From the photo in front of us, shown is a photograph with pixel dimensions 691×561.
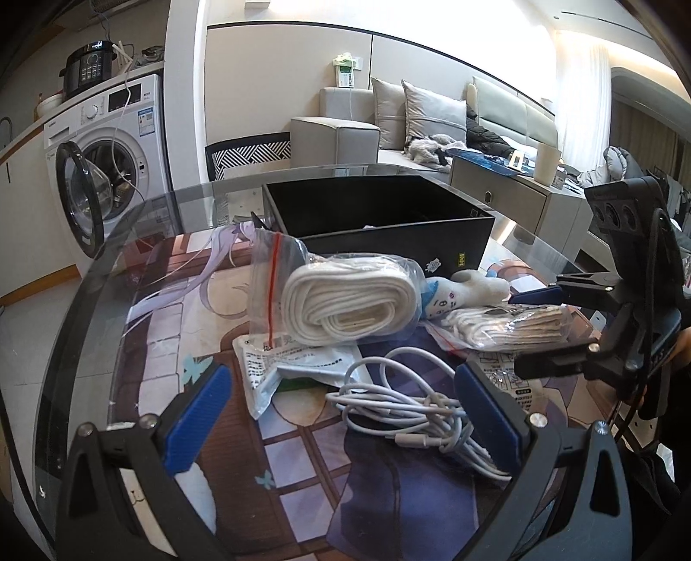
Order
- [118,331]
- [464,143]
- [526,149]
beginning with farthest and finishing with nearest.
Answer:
1. [526,149]
2. [464,143]
3. [118,331]

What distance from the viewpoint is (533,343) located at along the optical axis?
0.14m

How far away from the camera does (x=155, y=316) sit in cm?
18.8

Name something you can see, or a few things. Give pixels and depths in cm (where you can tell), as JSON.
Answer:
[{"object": "printed plastic packet", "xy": [298, 367], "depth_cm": 13.8}, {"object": "white cable", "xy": [415, 406]}, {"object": "round glass table", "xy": [143, 216]}, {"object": "white-and-blue plush toy", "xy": [462, 291], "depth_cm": 18.7}, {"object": "sofa", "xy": [337, 138], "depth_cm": 85.4}, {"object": "washing machine", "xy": [112, 147]}]

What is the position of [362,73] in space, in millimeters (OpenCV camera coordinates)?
(122, -1386, 1302)

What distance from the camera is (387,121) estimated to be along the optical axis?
1326mm

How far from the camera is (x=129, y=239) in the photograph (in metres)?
0.30

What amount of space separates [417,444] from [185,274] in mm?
250

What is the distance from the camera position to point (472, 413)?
3.43 inches

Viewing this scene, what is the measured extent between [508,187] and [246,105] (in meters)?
1.43

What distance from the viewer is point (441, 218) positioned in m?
0.26

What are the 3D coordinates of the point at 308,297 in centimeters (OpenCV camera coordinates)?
(-1.9, 0.6, 14.3)

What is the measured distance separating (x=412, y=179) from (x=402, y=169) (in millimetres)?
421

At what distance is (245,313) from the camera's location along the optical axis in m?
0.20

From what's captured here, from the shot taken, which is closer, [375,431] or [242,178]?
[375,431]

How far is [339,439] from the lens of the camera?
0.13 m

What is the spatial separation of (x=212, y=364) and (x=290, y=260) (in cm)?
6.5

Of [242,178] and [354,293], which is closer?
[354,293]
